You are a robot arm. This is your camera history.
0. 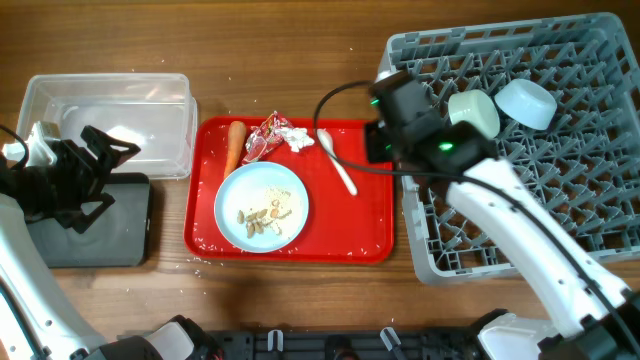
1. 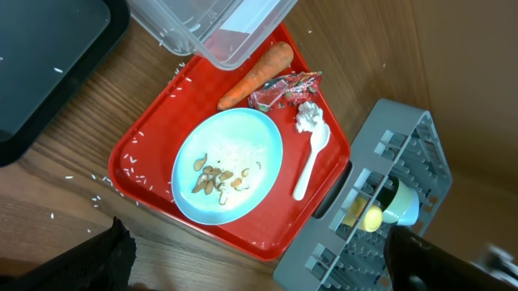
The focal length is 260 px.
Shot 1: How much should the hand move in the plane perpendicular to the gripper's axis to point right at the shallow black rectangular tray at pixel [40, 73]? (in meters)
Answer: left 0.198 m / up 0.028 m
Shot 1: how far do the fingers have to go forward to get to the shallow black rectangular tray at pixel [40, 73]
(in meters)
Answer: approximately 0.170 m
